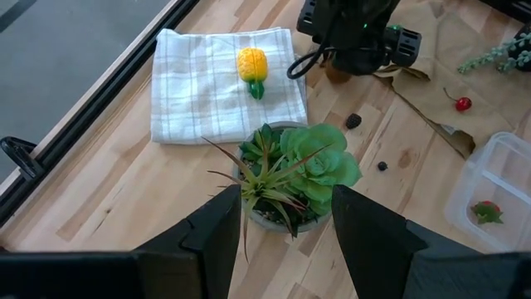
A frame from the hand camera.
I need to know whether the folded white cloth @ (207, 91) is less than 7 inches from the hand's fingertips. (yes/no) no
